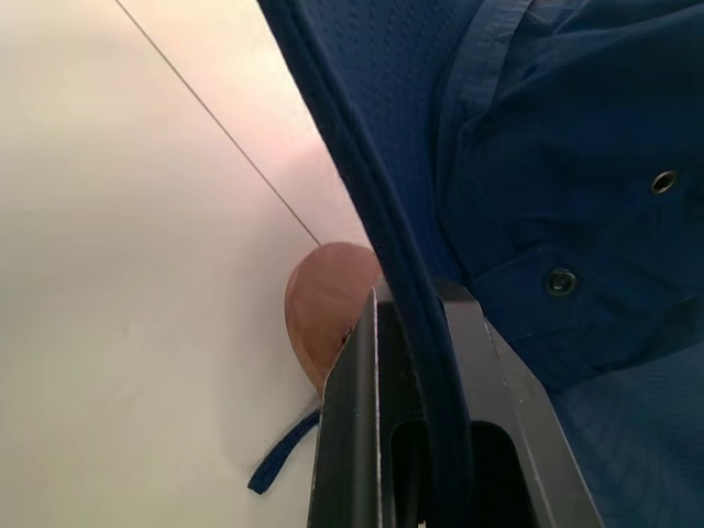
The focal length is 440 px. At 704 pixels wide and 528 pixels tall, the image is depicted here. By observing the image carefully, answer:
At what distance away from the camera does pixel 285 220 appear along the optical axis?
0.349m

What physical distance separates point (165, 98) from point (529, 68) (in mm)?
300

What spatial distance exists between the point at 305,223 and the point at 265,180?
49 millimetres

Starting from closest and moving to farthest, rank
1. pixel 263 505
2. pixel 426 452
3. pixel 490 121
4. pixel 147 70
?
pixel 426 452 → pixel 490 121 → pixel 263 505 → pixel 147 70

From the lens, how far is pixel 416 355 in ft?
0.204

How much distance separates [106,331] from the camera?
221 mm

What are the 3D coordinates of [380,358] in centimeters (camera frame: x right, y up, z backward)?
(0.5, -1.4, -6.5)

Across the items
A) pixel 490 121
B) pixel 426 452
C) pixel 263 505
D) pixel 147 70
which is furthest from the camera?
pixel 147 70

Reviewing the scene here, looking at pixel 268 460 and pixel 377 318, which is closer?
pixel 377 318

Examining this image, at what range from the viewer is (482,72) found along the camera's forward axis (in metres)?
0.127

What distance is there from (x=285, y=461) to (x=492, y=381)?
0.212 m

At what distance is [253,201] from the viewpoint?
338 mm

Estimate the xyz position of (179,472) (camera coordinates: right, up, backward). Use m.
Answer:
(-0.081, -0.102, -0.210)

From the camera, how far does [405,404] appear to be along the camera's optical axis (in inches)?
2.37

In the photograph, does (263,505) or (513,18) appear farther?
(263,505)

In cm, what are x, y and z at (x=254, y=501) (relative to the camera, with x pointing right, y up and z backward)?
(-4.8, -12.4, -22.5)

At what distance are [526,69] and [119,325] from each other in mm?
218

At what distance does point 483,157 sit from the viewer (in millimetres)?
124

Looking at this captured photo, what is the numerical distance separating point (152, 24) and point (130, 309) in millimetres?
279

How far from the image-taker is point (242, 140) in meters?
0.371

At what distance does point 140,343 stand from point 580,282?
208 millimetres

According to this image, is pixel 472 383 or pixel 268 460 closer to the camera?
pixel 472 383

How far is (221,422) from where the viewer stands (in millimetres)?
234
